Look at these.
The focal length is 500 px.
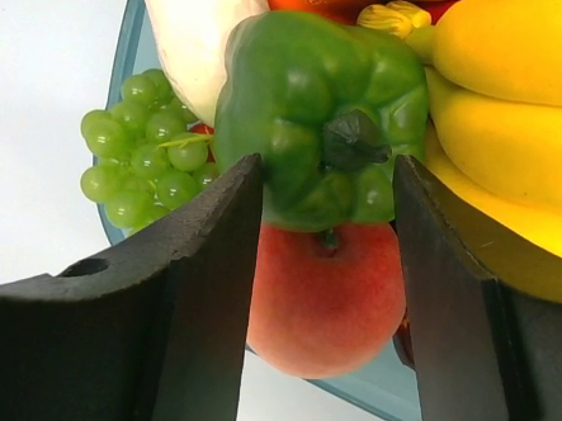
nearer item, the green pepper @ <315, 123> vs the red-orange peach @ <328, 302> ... the green pepper
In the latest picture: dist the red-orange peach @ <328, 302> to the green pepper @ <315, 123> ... 6.7 cm
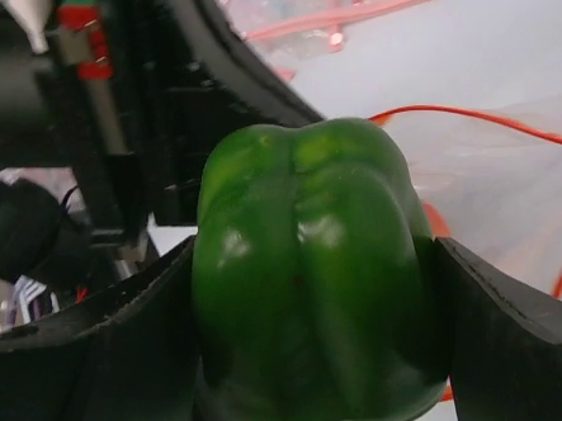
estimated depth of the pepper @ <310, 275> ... 11.2 cm
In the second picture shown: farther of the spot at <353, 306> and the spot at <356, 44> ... the spot at <356, 44>
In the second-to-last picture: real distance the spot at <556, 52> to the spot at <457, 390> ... 9.3 cm
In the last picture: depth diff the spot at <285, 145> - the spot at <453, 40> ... -35.5 cm
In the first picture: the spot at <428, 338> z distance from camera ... 10.3 cm
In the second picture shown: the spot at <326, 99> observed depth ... 52.2 cm
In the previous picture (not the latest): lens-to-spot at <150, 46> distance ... 30.3 cm
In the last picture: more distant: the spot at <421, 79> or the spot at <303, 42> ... the spot at <303, 42>
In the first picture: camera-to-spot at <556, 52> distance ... 12.4 cm
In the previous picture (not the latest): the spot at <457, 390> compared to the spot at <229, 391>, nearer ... the spot at <457, 390>
